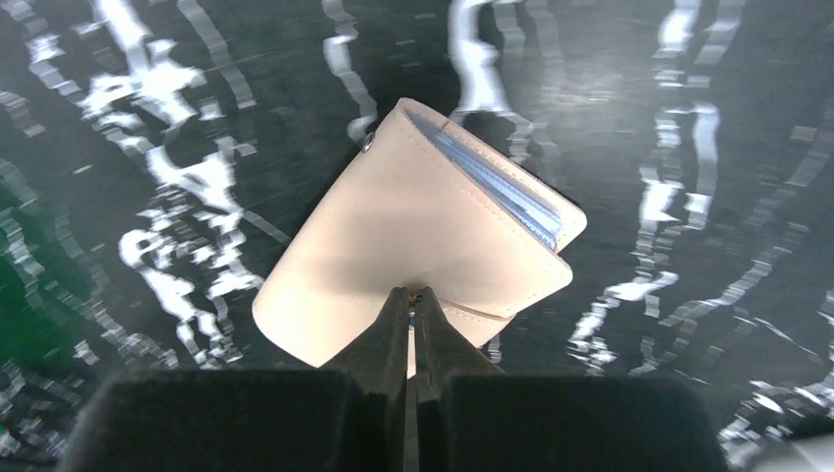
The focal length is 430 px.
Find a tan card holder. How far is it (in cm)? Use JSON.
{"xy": [436, 216], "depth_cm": 13.5}
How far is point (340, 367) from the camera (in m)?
0.08
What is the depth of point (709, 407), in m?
0.20
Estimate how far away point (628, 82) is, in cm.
11.8
